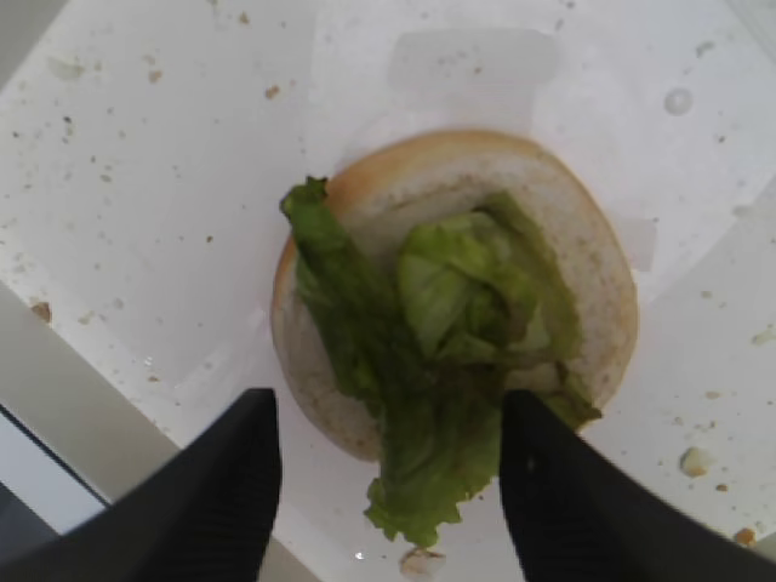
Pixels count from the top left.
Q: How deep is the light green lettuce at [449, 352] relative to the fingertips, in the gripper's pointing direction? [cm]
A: Approximately 1.5 centimeters.
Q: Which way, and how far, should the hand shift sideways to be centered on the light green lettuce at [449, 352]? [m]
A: Maybe 0.013 meters to the right.
